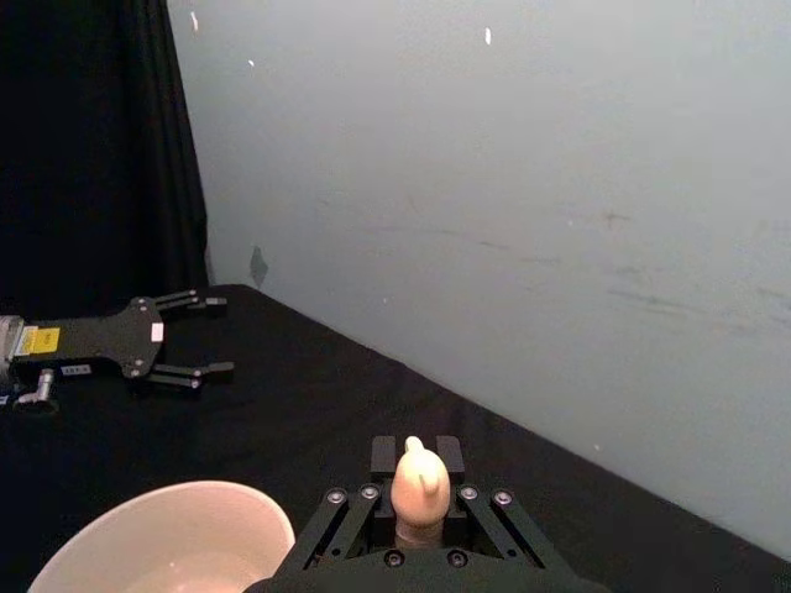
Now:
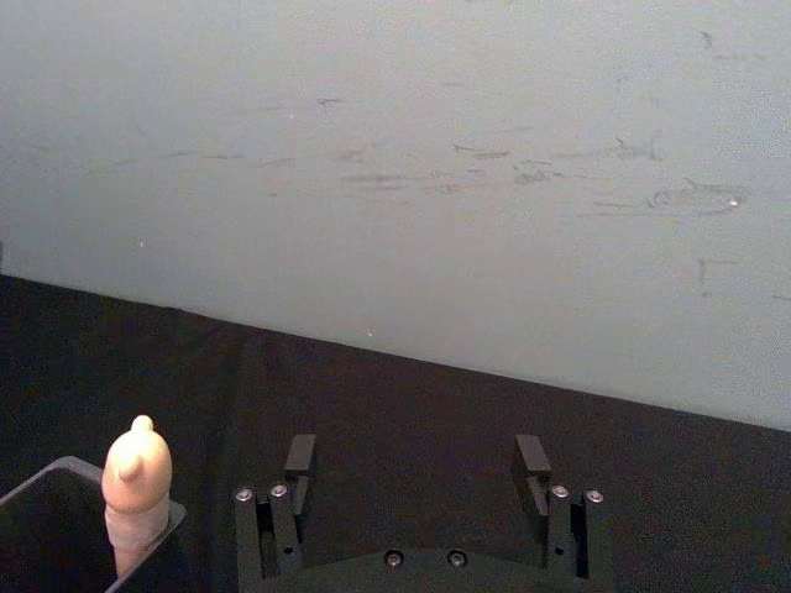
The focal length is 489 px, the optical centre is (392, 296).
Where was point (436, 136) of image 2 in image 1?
[738, 275]
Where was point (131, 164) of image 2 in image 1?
[397, 231]
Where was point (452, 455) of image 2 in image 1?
out of view
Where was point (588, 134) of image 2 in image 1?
out of view
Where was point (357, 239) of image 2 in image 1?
[610, 351]
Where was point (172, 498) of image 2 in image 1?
hidden
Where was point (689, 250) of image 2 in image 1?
out of view
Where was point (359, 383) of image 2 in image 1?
[584, 500]
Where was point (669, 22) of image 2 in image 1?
out of view
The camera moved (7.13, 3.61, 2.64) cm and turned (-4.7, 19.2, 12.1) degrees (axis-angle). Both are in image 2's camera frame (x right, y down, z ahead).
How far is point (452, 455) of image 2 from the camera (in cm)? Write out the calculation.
Same point in image 1: out of view, so can't triangulate
Estimated depth ~ 32.6 cm
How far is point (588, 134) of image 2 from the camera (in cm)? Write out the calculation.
Same point in image 1: out of view, so can't triangulate
Estimated depth ~ 30.5 cm
